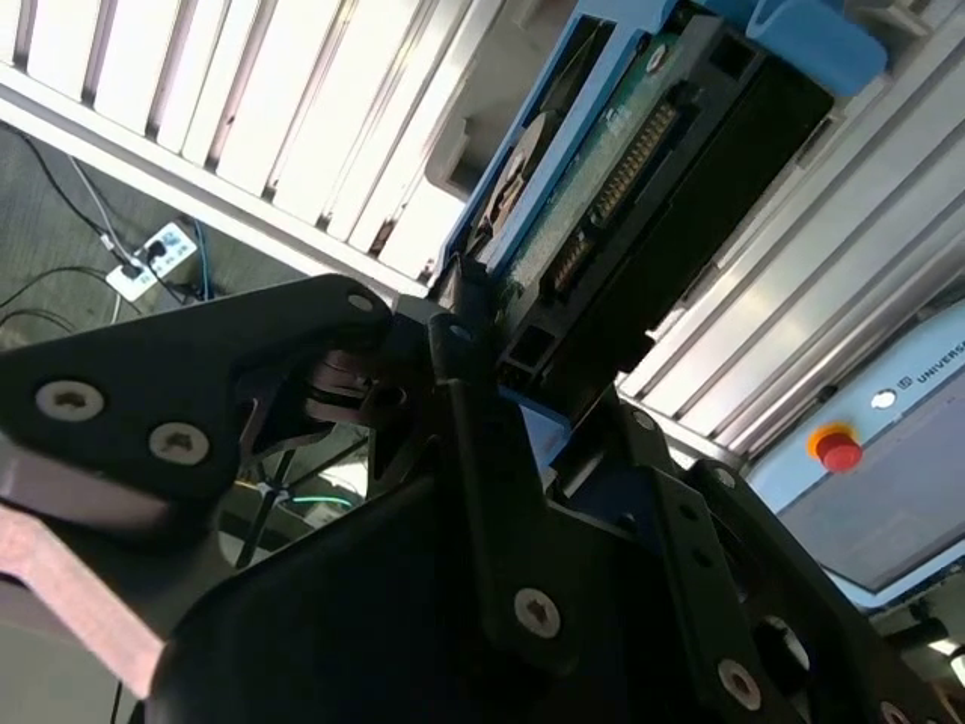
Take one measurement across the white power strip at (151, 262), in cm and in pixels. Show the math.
True size: about 8.0 cm
Opposite edges: (140, 249), (165, 278)
Size in pixels = sqrt((165 - 140)^2 + (278 - 249)^2) = 38 px
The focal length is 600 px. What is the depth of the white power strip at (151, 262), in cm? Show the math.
Depth = focal length * true size / size in pixels = 600 * 8.0 / 38 = 126.3 cm
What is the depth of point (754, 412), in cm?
49.3
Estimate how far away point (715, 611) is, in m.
0.078
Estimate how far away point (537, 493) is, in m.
0.083
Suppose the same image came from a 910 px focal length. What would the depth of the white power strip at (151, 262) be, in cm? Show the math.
Depth = focal length * true size / size in pixels = 910 * 8.0 / 38 = 191.6 cm
